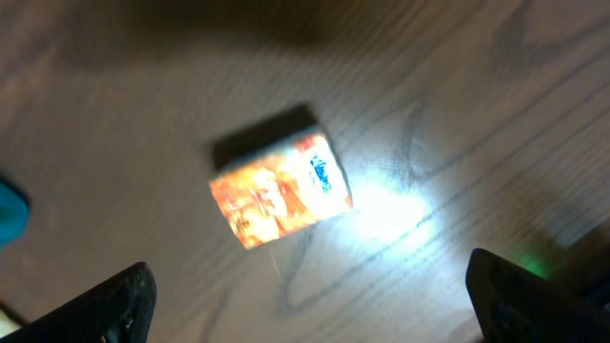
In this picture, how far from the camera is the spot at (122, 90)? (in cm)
18.8 cm.

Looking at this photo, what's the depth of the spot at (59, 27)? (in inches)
6.9 in.

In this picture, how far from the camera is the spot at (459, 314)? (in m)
0.248 m.

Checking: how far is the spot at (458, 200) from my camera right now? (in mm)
215 mm.

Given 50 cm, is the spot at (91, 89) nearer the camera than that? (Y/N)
Y.

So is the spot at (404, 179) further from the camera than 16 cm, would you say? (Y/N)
Y.

